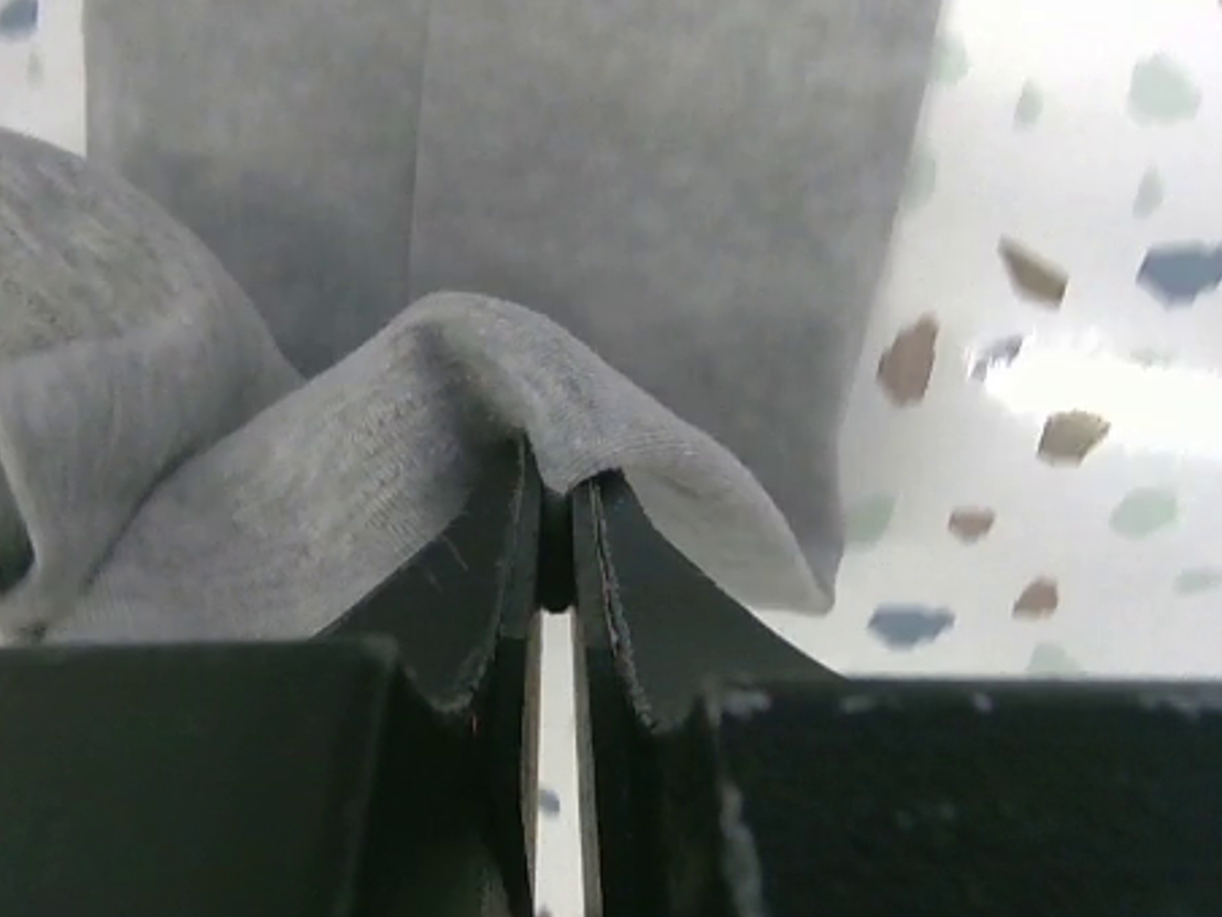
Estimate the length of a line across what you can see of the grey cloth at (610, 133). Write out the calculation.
True size: about 20.1 cm
Edges: (90, 133), (912, 133)
Apparent size = 912 - 90 = 822 px
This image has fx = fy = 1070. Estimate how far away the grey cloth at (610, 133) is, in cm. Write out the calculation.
Distance from the camera = focal length * true size / apparent size = 1070 * 20.1 / 822 = 26.2 cm
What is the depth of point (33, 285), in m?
0.157
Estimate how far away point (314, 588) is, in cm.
15.0
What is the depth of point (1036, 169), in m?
0.226
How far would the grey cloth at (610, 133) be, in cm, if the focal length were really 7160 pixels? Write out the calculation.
Distance from the camera = focal length * true size / apparent size = 7160 * 20.1 / 822 = 175.1 cm
